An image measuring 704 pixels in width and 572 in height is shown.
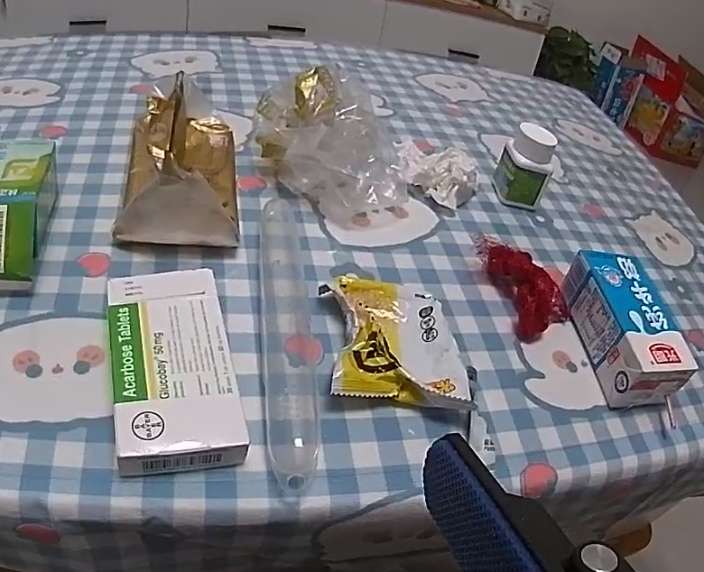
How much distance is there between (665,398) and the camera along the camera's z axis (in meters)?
0.350

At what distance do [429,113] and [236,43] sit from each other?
25.8cm

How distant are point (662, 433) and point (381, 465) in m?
0.218

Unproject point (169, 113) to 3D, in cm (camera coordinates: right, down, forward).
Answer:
(-11.3, -11.2, 33.1)

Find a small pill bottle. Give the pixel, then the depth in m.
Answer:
[527, 165], 0.459 m

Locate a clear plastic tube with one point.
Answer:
(288, 336)

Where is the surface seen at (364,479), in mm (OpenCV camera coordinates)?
(9, 96, 268)

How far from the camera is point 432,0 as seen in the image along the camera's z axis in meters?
1.522

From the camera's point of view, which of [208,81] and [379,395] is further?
[208,81]

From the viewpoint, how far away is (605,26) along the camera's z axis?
1946 mm

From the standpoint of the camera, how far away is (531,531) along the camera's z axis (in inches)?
3.22

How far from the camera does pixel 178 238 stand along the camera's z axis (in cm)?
33.9

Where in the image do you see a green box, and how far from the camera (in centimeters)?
(13, 210), 28.2 centimeters

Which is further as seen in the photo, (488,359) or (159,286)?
(488,359)

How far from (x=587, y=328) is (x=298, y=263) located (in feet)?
0.694

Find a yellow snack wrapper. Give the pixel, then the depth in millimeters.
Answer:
(392, 350), 329 millimeters

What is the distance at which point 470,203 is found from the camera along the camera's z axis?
476 millimetres

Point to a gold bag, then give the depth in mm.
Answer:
(180, 179), 306 mm

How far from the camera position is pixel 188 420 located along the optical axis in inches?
9.53

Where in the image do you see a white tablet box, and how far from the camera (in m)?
(175,368), 0.260 m

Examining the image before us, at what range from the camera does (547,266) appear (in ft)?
1.436

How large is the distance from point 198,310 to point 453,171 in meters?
0.253

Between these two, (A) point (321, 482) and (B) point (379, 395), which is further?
(B) point (379, 395)
